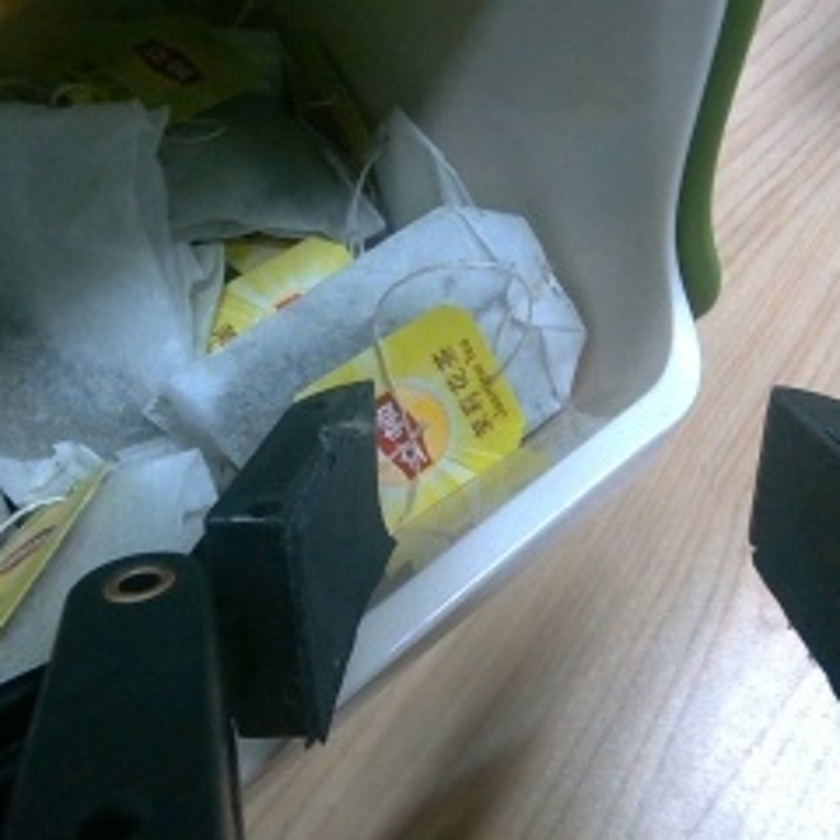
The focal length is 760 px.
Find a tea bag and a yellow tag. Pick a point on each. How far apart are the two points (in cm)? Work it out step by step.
Tea bag: at (19, 187), depth ≈ 10.4 cm
Yellow tag: at (453, 421), depth ≈ 11.9 cm
Gap across the image ≈ 6.7 cm
Depth gap = 11.9 − 10.4 = 1.5 cm
Distance = √(gap across the image² + depth gap²) = √(6.7² + 1.5²) = 6.9 cm
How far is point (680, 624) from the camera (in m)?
0.16
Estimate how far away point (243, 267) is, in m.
0.13
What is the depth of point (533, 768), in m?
0.14
